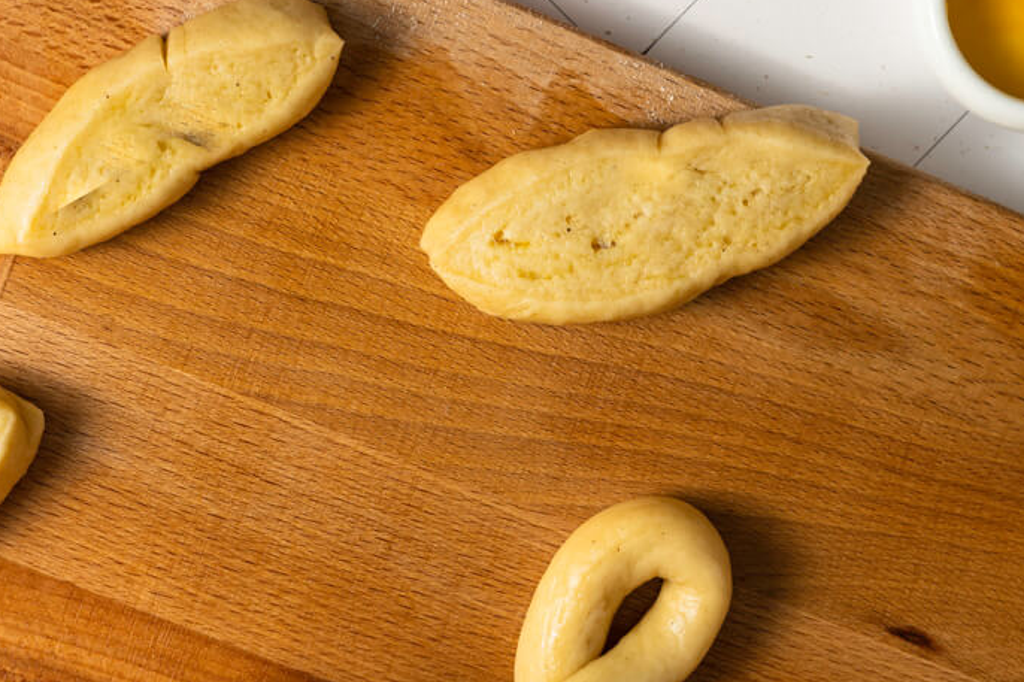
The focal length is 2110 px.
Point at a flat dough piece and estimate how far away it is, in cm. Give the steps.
Pixel: (644, 212)
Opposite edges: (433, 266), (863, 158)
Size in the image = √((863 - 433)² + (266 - 158)²) = 443 px
True size ≈ 9.6 cm
Depth = focal length × true size / size in the image = 2110 × 9.6 / 443 = 45.7 cm
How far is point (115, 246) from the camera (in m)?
0.466
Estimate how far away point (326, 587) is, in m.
0.470
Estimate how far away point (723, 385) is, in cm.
47.3
